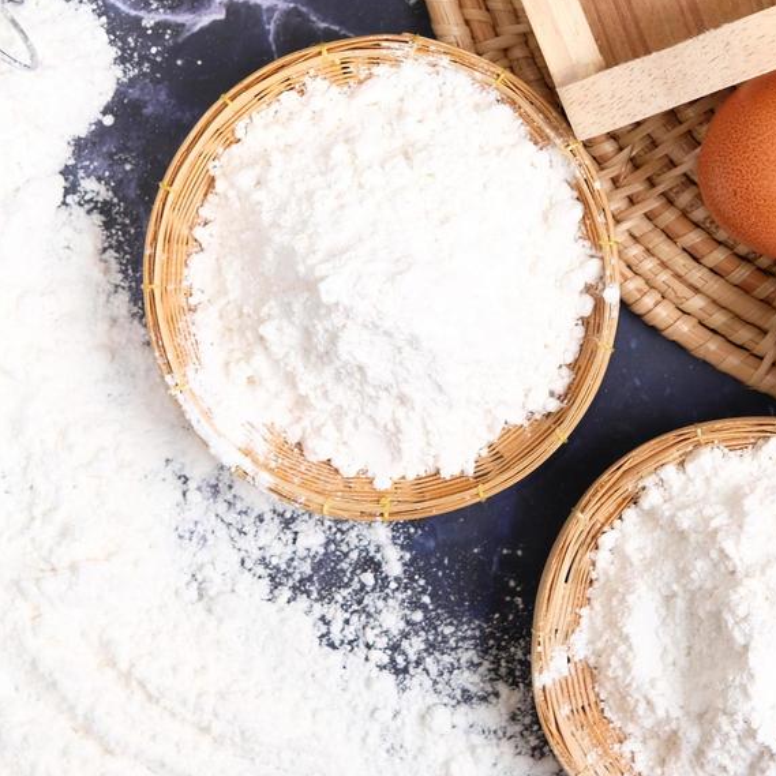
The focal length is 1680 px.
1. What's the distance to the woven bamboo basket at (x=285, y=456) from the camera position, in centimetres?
40.0 centimetres
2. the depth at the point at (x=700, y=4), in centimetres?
39.0 centimetres
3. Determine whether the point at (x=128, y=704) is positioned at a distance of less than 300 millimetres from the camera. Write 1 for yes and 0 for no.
0
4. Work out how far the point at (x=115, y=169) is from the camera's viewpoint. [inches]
16.5 inches
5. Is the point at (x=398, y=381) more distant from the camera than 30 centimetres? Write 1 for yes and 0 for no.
1
